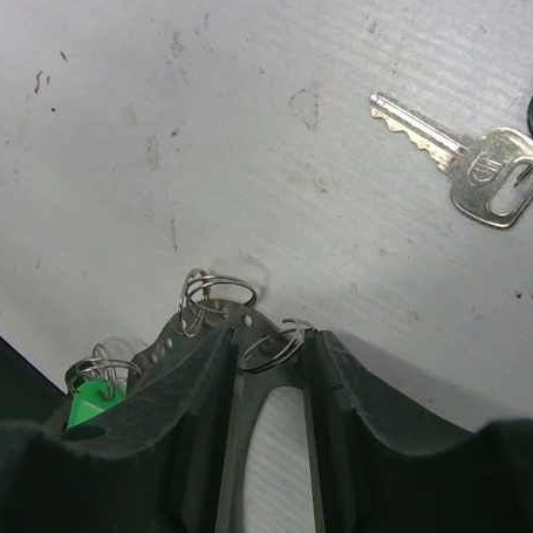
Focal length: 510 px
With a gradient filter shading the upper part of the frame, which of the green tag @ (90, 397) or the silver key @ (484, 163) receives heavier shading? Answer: the silver key
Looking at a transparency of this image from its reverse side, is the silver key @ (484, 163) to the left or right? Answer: left
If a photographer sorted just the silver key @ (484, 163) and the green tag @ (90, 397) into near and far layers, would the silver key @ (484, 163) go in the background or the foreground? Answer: the foreground
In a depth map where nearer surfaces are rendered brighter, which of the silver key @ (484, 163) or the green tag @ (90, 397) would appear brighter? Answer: the silver key
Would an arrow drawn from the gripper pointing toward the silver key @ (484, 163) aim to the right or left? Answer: right
